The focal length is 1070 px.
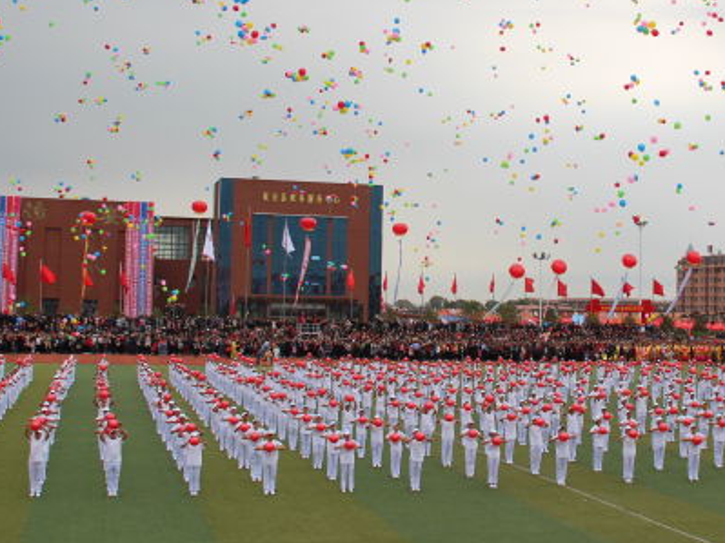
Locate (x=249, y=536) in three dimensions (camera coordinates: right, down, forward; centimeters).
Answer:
(-140, 336, 1401)

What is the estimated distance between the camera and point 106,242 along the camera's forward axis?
7950cm

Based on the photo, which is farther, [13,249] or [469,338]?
[13,249]

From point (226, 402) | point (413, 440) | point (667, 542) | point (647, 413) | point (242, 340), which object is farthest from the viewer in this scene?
point (242, 340)

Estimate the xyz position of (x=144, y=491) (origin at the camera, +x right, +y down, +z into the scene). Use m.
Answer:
(-3.30, 3.36, 17.04)

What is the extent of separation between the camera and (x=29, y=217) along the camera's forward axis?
3092 inches

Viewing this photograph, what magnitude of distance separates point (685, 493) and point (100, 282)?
68.0m

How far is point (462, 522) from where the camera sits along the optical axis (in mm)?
14939

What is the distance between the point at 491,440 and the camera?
56.5 feet

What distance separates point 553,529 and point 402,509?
2430 mm

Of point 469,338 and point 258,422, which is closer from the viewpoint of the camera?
point 258,422

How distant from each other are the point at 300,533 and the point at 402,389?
11.7 m

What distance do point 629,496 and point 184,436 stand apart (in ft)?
22.9

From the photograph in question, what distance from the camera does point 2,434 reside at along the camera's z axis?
76.4 feet

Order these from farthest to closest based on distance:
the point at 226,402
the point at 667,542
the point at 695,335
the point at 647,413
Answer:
the point at 695,335 → the point at 647,413 → the point at 226,402 → the point at 667,542

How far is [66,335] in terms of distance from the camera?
2090 inches

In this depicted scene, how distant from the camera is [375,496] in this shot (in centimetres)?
1677

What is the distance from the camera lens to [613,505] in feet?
52.8

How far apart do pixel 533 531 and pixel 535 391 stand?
16.2 metres

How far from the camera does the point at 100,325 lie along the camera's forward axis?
5677 cm

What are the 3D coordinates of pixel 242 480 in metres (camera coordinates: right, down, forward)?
(-1.93, 3.42, 18.05)

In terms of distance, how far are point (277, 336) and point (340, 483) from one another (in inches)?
1393

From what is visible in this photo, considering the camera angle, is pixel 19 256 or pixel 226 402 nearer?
pixel 226 402
